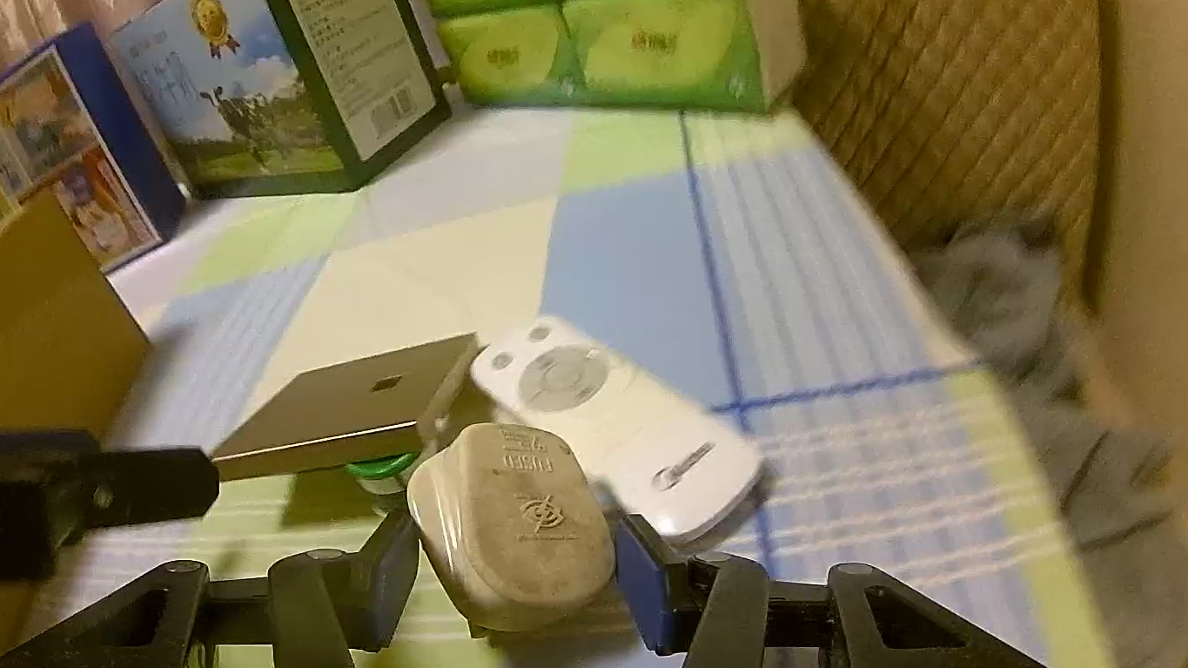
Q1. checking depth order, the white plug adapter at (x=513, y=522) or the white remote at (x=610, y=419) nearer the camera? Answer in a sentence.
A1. It looks like the white plug adapter is nearer.

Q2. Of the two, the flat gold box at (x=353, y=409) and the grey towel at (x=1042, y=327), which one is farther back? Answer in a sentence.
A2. The grey towel is more distant.

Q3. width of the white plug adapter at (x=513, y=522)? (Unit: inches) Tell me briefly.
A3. Looks like 1.5 inches.

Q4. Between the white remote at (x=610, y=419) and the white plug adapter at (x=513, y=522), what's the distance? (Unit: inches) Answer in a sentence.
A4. I'd say 3.3 inches.

